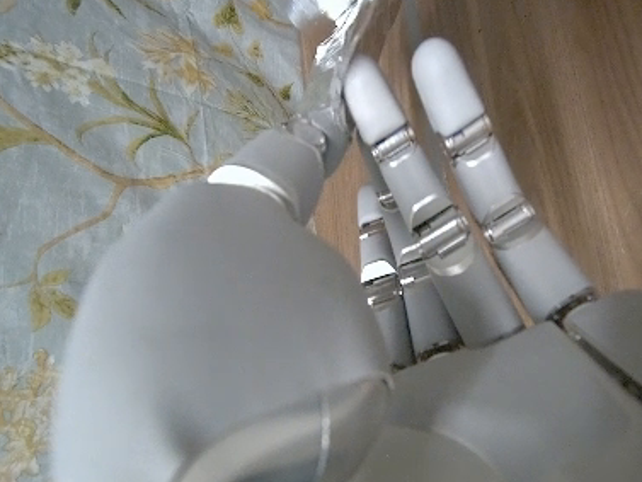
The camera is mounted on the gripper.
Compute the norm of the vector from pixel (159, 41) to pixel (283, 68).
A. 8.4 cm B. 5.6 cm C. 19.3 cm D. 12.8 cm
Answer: C
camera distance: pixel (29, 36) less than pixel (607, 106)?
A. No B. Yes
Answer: A
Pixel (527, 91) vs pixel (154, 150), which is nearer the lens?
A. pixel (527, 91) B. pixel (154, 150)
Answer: A
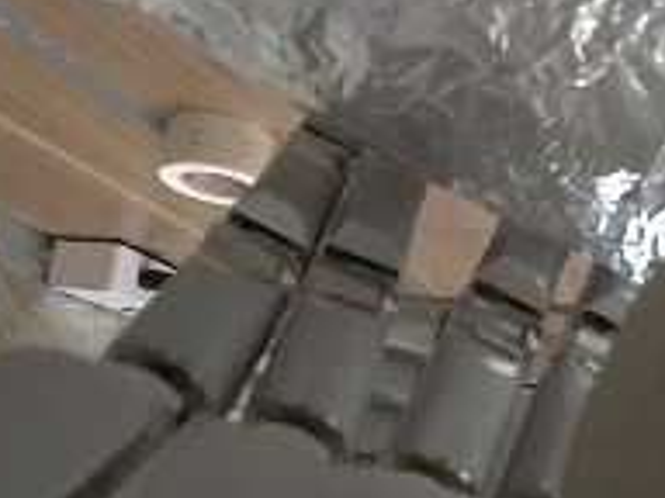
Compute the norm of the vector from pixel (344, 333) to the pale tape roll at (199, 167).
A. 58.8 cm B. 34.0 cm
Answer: B
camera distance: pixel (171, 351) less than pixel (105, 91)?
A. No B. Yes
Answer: B
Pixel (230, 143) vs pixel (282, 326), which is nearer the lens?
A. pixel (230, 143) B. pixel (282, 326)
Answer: B
